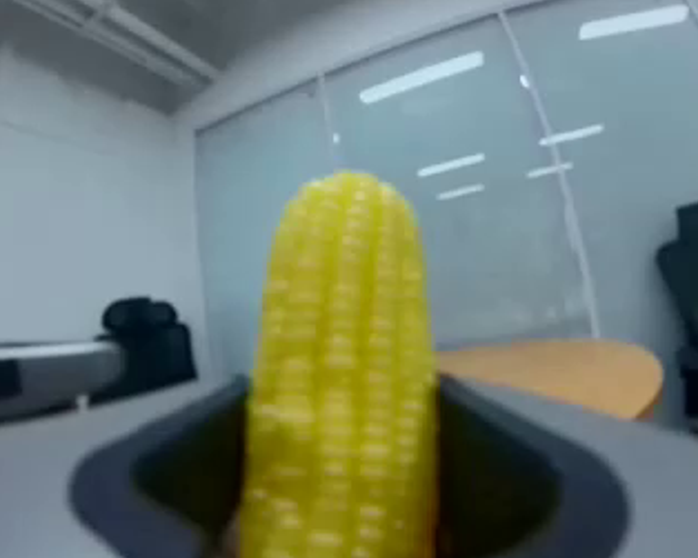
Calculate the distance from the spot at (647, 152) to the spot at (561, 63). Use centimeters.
~59.1 cm
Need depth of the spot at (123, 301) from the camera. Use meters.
~1.543 m
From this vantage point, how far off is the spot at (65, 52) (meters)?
~1.550 m
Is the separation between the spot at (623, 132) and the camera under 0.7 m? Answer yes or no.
No
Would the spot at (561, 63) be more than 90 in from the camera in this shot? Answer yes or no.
No
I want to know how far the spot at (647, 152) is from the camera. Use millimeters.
~1148 mm
